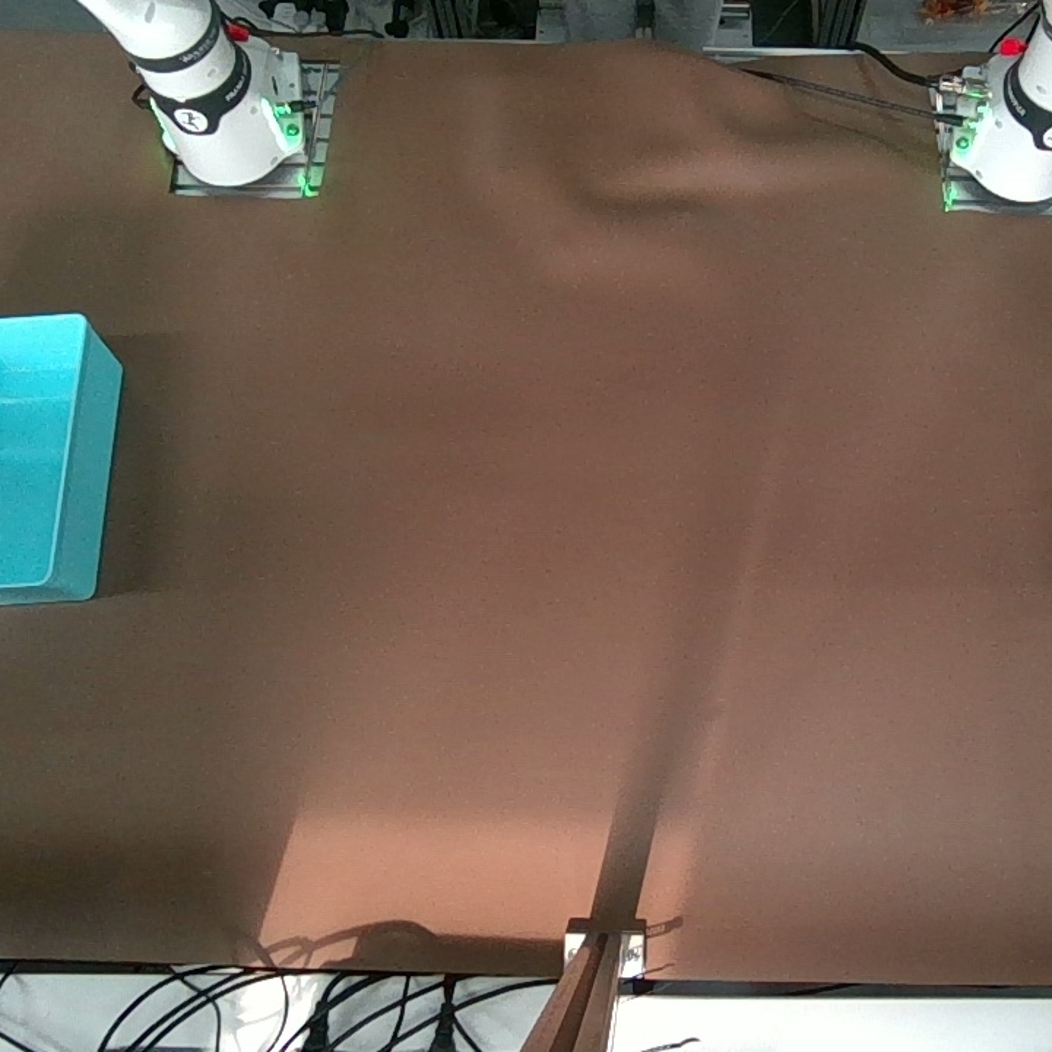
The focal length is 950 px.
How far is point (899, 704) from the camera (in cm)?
103.7
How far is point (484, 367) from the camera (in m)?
1.17
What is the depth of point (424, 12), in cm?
208.8
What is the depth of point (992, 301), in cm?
119.6
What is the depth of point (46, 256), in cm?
122.4
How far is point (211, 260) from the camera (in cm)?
121.8
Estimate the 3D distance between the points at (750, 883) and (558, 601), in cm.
36.2
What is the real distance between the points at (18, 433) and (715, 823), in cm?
93.2
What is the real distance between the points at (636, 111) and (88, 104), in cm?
74.8
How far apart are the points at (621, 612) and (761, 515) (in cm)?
20.2
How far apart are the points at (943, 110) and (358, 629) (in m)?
1.00
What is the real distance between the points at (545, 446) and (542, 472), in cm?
3.5
